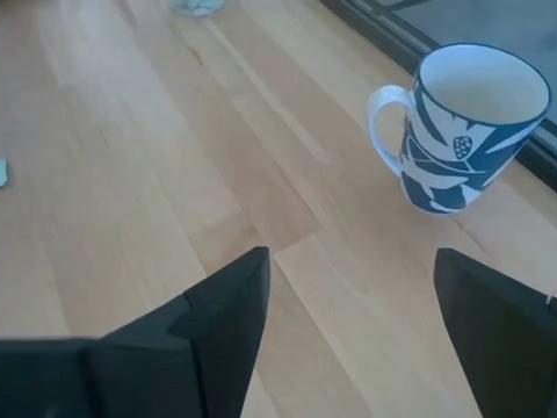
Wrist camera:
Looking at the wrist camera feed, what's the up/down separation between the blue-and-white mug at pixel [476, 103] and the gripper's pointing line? 1.2 in up
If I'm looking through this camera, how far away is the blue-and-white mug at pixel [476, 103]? 11.3 in
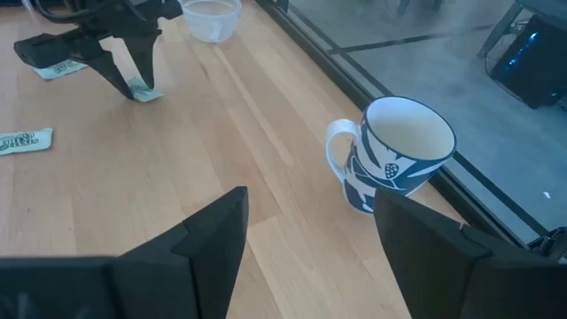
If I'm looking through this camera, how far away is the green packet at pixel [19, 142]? 12.3 in
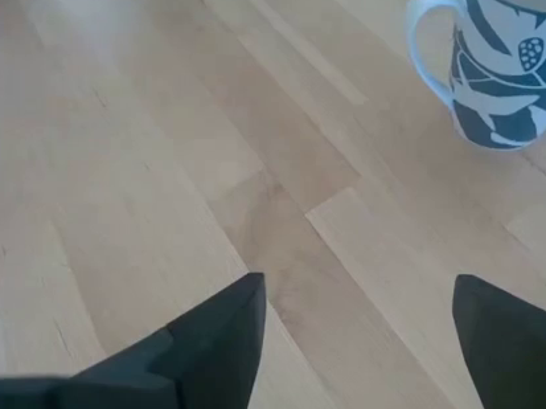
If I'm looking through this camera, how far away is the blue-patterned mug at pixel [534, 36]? 7.9 in
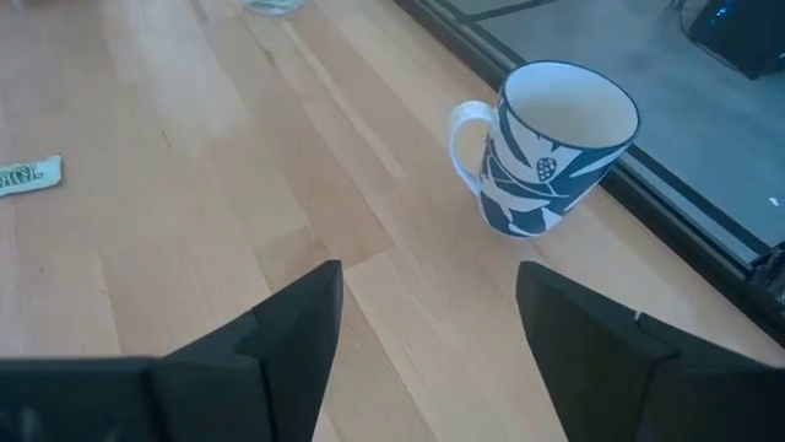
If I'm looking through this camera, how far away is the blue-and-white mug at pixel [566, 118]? 11.3 in
